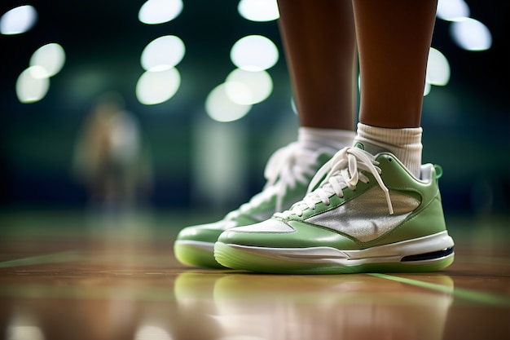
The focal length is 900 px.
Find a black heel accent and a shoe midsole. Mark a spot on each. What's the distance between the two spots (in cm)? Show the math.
Black heel accent: pixel (428, 255), depth: about 112.6 cm
Shoe midsole: pixel (358, 253), depth: about 109.6 cm
Gap across the image: about 9.2 cm
Depth gap = 112.6 - 109.6 = 3.0 cm
Straight-line distance = sqrt(gap across the image^2 + depth gap^2) = sqrt(9.2^2 + 3.0^2) = 9.7 cm
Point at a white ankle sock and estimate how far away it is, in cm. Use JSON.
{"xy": [394, 143], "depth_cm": 112.4}
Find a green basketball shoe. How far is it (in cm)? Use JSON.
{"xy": [349, 222], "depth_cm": 110.8}
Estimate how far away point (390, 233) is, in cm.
111.2
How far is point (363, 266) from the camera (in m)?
1.10
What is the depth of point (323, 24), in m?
1.29
